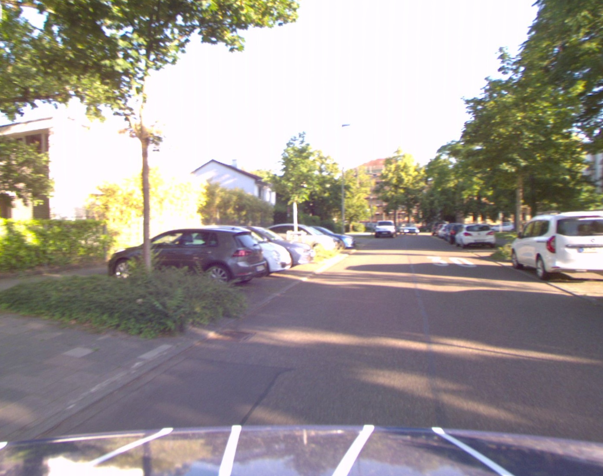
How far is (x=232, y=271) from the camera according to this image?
8662 millimetres

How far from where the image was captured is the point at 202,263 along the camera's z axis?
875 cm

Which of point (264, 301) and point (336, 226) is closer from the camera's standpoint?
point (264, 301)

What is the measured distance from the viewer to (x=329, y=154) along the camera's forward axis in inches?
2243

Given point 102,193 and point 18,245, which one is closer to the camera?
point 18,245

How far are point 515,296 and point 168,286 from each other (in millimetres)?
7537

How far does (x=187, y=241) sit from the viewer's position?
9.02 meters

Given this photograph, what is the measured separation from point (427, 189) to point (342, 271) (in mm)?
67049

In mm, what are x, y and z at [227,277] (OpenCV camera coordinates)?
(-1746, 885, 8706)

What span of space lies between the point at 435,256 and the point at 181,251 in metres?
13.9

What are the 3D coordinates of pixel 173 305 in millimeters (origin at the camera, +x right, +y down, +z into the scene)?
(-1996, 1033, 5770)

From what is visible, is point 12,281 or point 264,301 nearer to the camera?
point 264,301

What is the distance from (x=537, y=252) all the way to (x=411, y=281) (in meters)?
3.50

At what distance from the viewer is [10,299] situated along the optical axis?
623 cm

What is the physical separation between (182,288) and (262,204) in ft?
58.4

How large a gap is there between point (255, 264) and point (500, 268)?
9868mm

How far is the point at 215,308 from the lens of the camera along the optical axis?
666 centimetres

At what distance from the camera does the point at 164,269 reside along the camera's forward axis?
29.5 feet

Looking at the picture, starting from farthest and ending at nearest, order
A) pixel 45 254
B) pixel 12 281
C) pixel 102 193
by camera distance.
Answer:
pixel 102 193
pixel 45 254
pixel 12 281

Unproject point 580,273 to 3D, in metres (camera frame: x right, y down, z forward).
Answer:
(6.65, 0.85, 10.93)

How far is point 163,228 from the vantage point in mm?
16005

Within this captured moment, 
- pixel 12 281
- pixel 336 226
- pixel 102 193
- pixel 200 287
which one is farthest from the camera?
pixel 336 226

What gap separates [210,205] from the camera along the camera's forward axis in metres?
20.1
